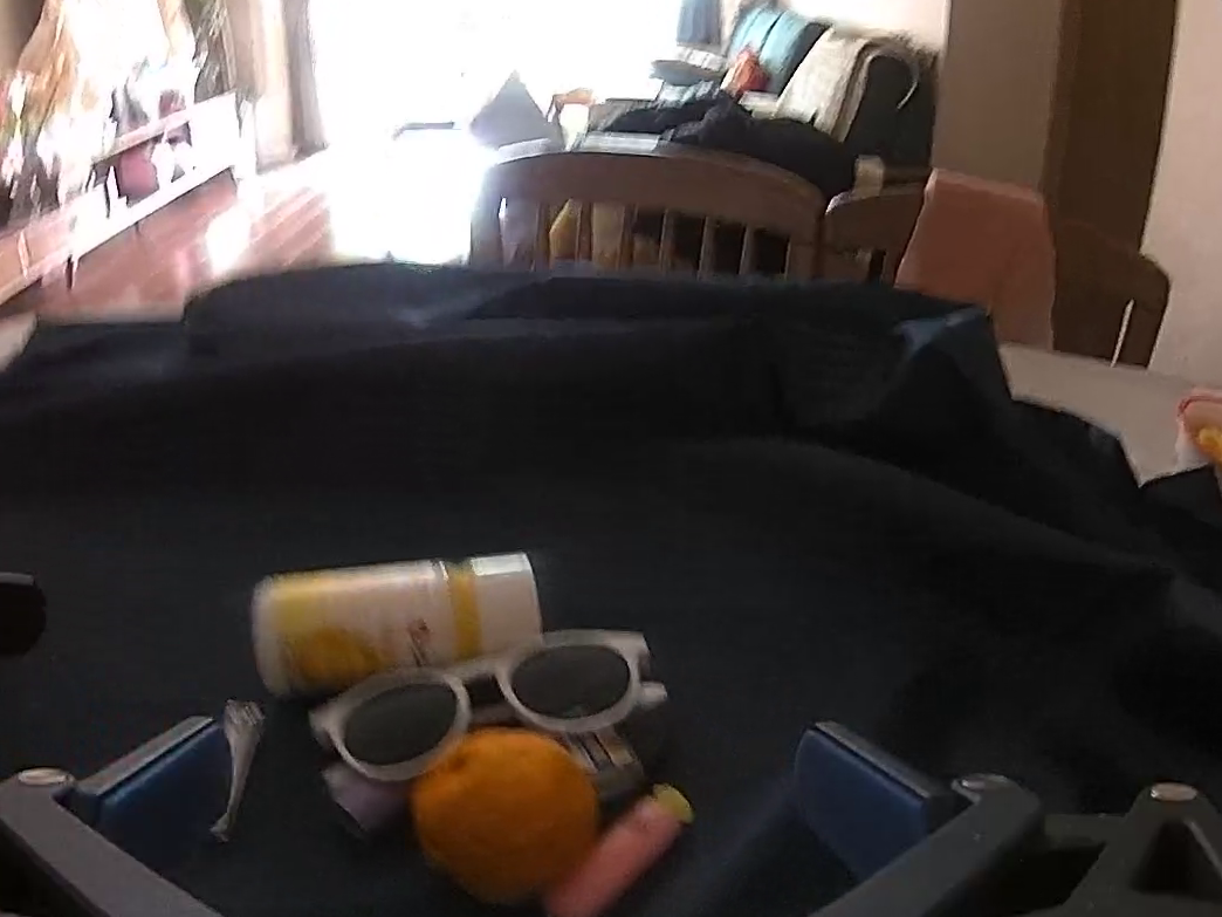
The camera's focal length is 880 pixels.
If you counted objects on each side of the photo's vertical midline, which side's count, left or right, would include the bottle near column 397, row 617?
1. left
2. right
1
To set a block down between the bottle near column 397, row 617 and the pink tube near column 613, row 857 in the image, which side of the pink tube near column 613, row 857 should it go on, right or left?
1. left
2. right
1
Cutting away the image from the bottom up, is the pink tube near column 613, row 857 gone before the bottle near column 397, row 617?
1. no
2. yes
2
